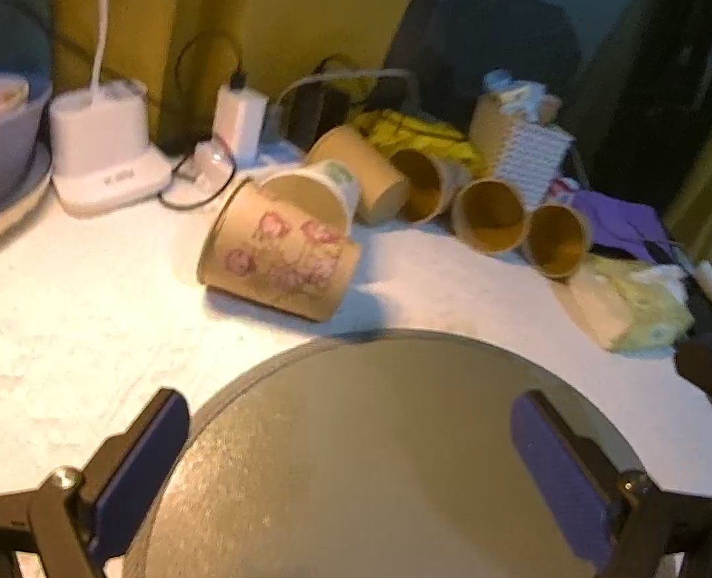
Is the round grey disc at pixel (383, 518) out past 310 millimetres from the camera? no
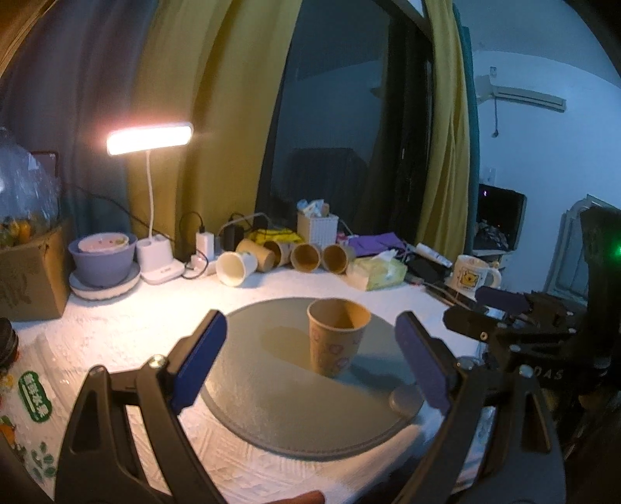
Is the round grey mat at pixel (280, 392) out past 330 millimetres from the camera? no
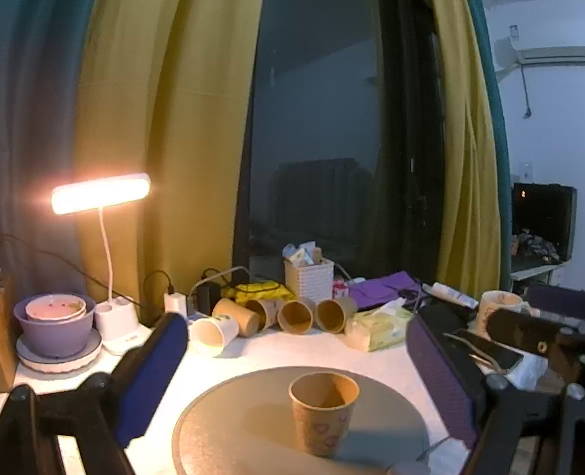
Is the surface at (424, 0) out past 2000 millimetres from the camera? no
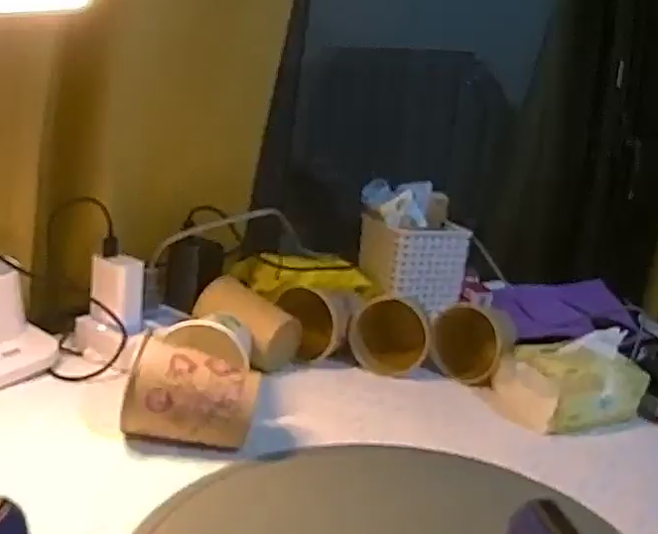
Is the printed paper cup at pixel (191, 391) out past 200 millimetres from the camera? yes
